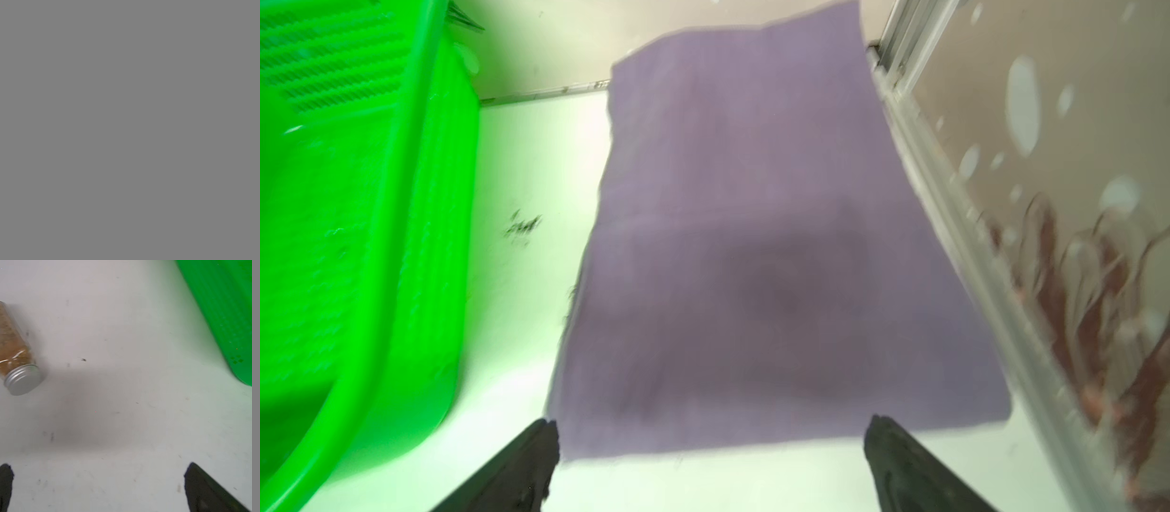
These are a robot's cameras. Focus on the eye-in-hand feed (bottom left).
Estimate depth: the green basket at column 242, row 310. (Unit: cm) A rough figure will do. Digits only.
24
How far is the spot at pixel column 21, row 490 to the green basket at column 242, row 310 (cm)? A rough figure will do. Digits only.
33
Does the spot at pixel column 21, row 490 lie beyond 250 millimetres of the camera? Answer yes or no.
no
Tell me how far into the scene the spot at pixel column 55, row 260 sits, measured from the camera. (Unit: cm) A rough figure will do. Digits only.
32
